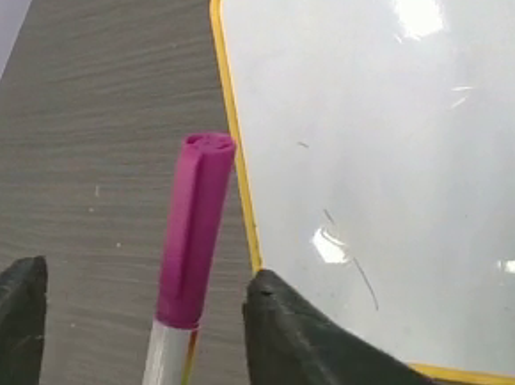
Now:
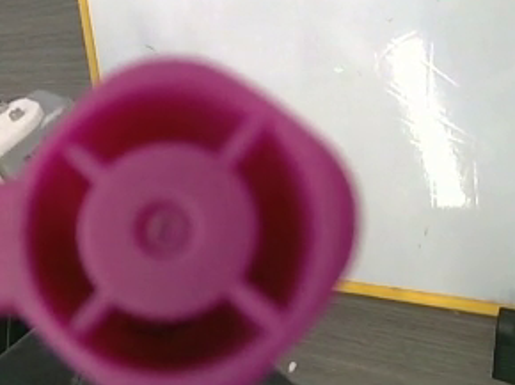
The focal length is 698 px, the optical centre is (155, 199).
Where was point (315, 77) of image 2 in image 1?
[490, 171]
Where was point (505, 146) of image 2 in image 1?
out of view
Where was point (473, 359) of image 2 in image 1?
out of view
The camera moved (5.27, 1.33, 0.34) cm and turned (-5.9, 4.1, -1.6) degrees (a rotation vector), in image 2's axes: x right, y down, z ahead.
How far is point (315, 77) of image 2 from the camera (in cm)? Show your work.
Match in image 1: (490, 171)
Lens distortion: small
Without the rotation = (490, 171) rotated by (5.9, -4.1, 1.6) degrees = (435, 109)
Shift in x = 435 − 315 = 120 px
Pixels from centre = 435 − 155 = 280 px
Depth = (focal length × move right − pixels from centre × move ahead) ÷ shift = (698 × 5.27 − 280 × 0.34) ÷ 120 = (3678.46 − 95.2) ÷ 120 = 3583.26 ÷ 120 = 29.9 cm
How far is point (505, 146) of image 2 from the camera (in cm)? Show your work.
Match in image 1: out of view, so can't triangulate
Depth ≈ 25.4 cm
